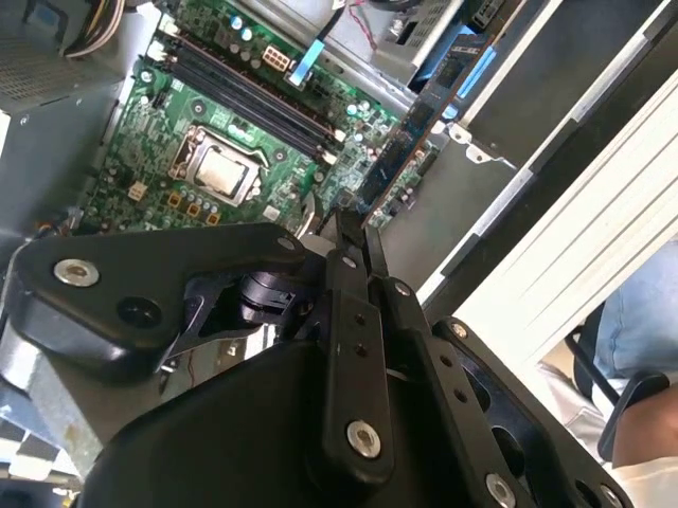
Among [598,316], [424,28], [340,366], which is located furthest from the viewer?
[598,316]

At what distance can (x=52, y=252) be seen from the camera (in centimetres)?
7.0

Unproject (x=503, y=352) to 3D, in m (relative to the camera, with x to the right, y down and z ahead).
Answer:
(0.209, 0.126, 0.526)

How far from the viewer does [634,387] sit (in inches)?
29.87

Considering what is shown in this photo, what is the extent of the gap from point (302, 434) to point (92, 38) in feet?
1.13

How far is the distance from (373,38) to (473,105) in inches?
6.35

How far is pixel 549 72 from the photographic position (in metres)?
0.26

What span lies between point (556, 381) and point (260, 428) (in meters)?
1.26

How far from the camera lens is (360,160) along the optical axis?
1.219ft

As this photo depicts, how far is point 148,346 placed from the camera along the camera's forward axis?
0.215ft

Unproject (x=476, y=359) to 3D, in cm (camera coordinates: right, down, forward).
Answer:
(3.5, 2.7, 10.6)

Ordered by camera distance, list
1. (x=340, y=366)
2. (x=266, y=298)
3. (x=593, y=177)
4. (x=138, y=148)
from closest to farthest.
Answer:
(x=340, y=366) < (x=266, y=298) < (x=138, y=148) < (x=593, y=177)

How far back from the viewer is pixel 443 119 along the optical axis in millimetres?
218

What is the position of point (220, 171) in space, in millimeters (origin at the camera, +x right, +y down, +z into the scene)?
(-101, -70, 360)

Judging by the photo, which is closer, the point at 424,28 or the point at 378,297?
the point at 378,297

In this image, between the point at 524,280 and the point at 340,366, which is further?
the point at 524,280

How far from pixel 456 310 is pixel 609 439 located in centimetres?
76.3

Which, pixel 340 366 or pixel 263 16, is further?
pixel 263 16

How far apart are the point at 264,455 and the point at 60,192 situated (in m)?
0.34

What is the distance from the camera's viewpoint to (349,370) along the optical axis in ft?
0.24

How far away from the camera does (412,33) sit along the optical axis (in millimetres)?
250

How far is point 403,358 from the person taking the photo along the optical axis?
0.10m

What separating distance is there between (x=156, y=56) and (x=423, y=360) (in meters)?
0.31
